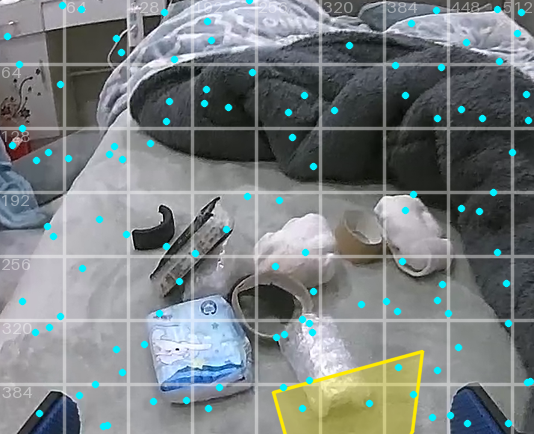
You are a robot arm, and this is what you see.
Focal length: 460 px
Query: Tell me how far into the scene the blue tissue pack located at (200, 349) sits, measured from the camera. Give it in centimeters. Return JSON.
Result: {"estimate_cm": 26.7}
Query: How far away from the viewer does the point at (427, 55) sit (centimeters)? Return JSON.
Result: {"estimate_cm": 45.2}
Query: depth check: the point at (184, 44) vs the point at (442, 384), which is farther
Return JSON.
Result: {"estimate": "point at (184, 44)"}
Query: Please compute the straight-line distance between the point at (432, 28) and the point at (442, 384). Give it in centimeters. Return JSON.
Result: {"estimate_cm": 154.8}
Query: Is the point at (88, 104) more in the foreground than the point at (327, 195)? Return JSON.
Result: {"estimate": false}
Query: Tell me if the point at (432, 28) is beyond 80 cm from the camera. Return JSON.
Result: {"estimate": true}
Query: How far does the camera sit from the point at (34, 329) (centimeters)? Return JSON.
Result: {"estimate_cm": 30.6}
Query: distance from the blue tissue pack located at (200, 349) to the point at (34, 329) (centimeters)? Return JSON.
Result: {"estimate_cm": 14.1}
